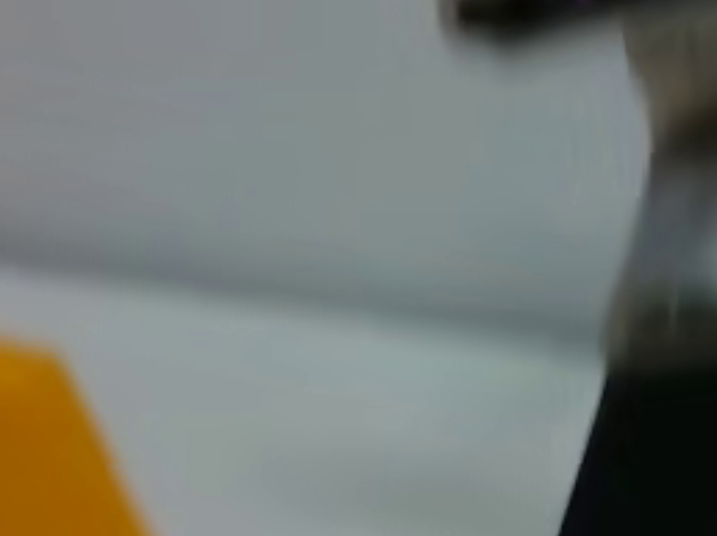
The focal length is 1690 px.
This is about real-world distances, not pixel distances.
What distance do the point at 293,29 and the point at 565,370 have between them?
0.657 feet

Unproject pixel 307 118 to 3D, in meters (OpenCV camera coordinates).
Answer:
(-0.024, -0.070, 0.792)

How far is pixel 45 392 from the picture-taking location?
0.45 meters

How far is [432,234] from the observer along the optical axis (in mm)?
805

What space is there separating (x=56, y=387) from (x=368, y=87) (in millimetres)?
360

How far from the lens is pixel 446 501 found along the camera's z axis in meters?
0.65

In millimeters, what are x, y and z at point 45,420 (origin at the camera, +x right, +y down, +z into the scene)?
(-84, 41, 455)

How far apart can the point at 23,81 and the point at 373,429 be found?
0.806ft

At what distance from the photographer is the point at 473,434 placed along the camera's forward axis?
0.71 m

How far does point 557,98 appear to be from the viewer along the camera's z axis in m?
0.78

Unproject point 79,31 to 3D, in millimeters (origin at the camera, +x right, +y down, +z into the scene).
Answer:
(-129, -109, 789)

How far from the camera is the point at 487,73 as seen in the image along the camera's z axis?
77.3 cm

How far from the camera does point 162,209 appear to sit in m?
0.81

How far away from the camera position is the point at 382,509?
64.2 centimetres

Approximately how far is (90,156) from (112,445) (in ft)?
0.63

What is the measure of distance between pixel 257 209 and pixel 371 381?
4.58 inches

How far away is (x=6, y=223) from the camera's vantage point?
0.83 metres

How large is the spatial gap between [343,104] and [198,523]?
0.24 metres
